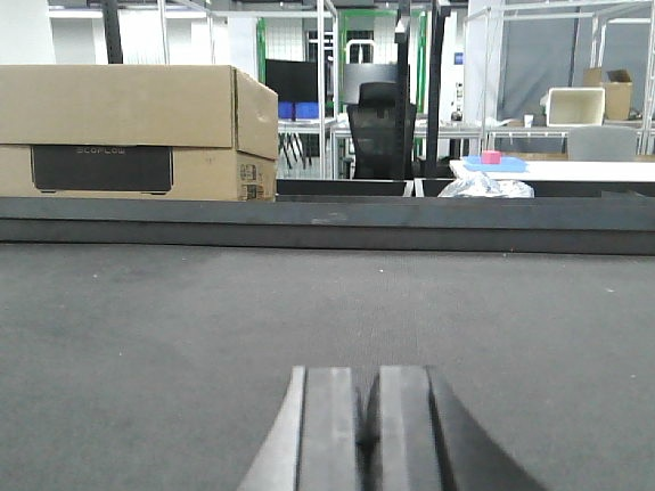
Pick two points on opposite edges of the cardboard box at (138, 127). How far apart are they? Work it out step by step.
Actual size ≈ 21.6 cm
Opposite edges: (137, 197), (139, 65)
Size in pixels = √((139 - 137)² + (197 - 65)²) = 132 px
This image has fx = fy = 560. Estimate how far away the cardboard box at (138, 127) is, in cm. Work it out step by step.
Depth = focal length · actual size / size in pixels = 560 · 21.6 / 132 = 91.6 cm
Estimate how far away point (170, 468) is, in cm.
38.1
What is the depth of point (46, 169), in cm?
95.2
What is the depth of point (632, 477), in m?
0.376
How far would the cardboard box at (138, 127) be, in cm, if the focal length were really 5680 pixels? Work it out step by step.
Depth = focal length · actual size / size in pixels = 5680 · 21.6 / 132 = 929.5 cm
